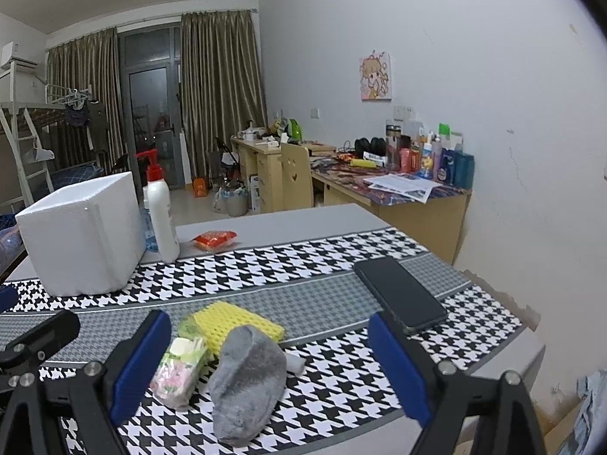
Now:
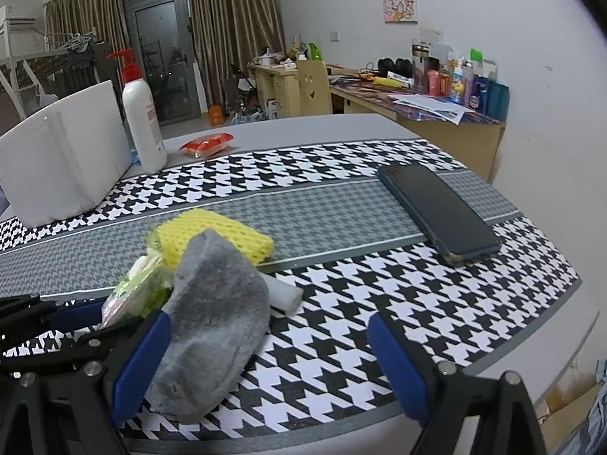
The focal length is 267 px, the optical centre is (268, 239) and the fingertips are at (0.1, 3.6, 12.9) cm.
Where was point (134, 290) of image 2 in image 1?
[195, 366]
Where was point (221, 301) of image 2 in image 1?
[260, 368]
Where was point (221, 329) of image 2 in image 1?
[259, 385]
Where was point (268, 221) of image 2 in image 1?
[275, 311]
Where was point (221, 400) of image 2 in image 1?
[261, 430]
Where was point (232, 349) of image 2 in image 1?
[267, 397]
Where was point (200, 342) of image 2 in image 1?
[247, 394]
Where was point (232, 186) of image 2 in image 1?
[242, 281]
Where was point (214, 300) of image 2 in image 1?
[257, 368]
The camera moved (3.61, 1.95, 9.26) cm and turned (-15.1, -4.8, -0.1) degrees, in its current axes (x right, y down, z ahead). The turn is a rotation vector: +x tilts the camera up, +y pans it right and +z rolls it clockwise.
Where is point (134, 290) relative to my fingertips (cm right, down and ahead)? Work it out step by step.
In image 1: (195, 366)
Lens distortion: large, but it mostly cancels out here
With the camera's turn undone = (195, 366) rotated by (15.1, 4.8, 0.1) degrees = (223, 286)
Disparity in x = 223 - 134 = 89 px
Pixels from centre = 223 - 268 = -45 px
Depth = (focal length * move right - pixels from centre * move ahead) / disparity = (267 * 3.61 - (-45) * 9.26) / 89 = (963.87 - (-416.7)) / 89 = 1380.57 / 89 = 15.5 cm
Right of the camera ~ -8.7 cm
Down from the camera ~ 3.3 cm
From the fingertips = (right, down, depth) - fingertips = (-8.7, 3.3, 15.5) - (0.1, 3.6, 12.9) = (-8.8, -0.3, 2.6) cm
Between the fingers? no
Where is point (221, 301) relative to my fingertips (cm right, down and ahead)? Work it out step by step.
In image 1: (260, 368)
Lens distortion: small
With the camera's turn undone = (260, 368) rotated by (15.1, 4.8, 0.1) degrees = (282, 289)
Disparity in x = 282 - 221 = 61 px
Pixels from centre = 282 - 268 = 14 px
Depth = (focal length * move right - pixels from centre * move ahead) / disparity = (267 * 3.61 - 14 * 9.26) / 61 = (963.87 - 129.64) / 61 = 834.23 / 61 = 13.7 cm
Right of the camera = (x - centre x) * depth / focal length = (221 - 268) * 13.7 / 267 = -2.4 cm
Down from the camera = (y - centre y) * depth / focal length = (301 - 239) * 13.7 / 267 = 3.2 cm
From the fingertips = (right, down, depth) - fingertips = (-2.4, 3.2, 13.7) - (0.1, 3.6, 12.9) = (-2.5, -0.4, 0.8) cm
Between the fingers? maybe
